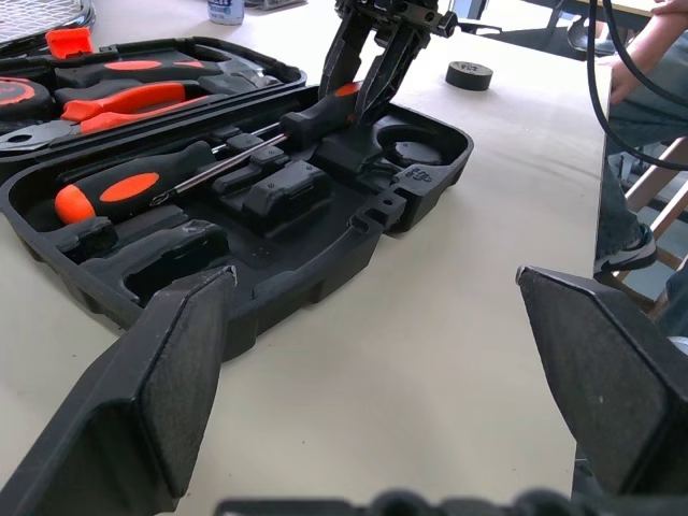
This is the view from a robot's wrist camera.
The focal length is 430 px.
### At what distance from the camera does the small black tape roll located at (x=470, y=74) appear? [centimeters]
46.3 centimeters

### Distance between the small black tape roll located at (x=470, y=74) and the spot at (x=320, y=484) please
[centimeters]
45.3 centimeters

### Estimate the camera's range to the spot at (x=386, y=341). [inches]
7.2 inches

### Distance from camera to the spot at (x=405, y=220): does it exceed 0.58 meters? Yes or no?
no

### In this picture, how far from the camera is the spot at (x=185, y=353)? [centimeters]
7.2 centimeters

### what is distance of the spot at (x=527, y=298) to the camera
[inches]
4.0 inches

